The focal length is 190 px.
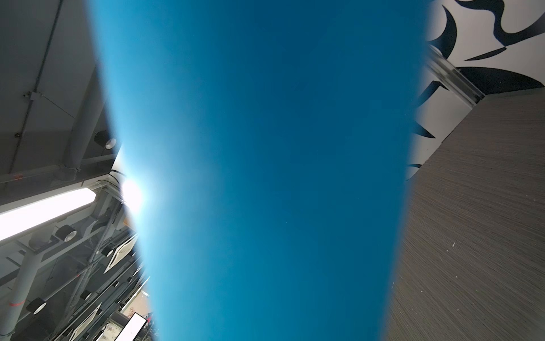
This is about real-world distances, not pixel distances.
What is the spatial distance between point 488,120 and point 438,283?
431 mm

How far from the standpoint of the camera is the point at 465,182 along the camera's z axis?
0.468m

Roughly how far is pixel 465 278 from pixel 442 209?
165 mm

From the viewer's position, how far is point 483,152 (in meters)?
0.469

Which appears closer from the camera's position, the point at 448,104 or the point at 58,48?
the point at 448,104

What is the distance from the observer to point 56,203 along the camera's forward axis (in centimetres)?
57.6

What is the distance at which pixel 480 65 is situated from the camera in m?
0.517

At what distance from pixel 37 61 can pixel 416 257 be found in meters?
3.133

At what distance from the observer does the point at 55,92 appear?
6.806 ft

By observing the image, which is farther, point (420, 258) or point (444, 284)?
point (420, 258)

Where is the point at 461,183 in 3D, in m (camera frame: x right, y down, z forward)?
(0.495, 0.026, 0.474)

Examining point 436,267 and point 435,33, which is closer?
point 436,267

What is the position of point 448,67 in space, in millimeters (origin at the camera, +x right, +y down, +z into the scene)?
(565, -296, 576)

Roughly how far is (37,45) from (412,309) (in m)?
3.114

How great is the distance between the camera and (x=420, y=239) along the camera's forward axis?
485 mm

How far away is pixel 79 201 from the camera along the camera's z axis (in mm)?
630

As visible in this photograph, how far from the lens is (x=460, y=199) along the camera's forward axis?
455 millimetres
